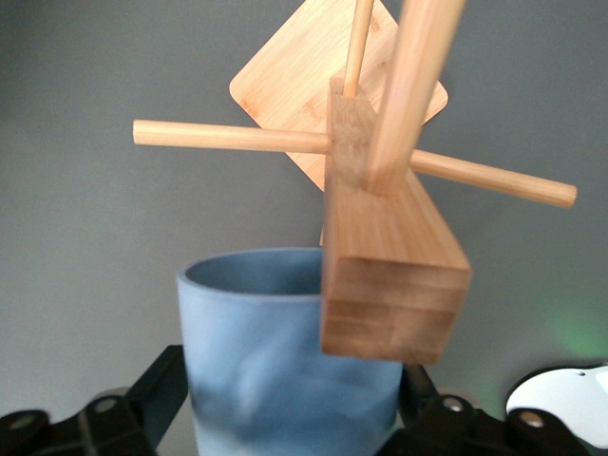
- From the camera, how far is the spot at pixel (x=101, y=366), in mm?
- 576 mm.
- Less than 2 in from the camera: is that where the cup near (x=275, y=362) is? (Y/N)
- N.
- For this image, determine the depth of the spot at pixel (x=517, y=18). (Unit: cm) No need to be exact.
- 34 cm.
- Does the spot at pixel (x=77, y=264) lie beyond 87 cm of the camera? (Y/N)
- N.
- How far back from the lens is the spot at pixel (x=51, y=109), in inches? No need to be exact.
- 16 in.
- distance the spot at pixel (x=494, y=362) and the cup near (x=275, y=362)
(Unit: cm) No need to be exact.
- 52 cm.
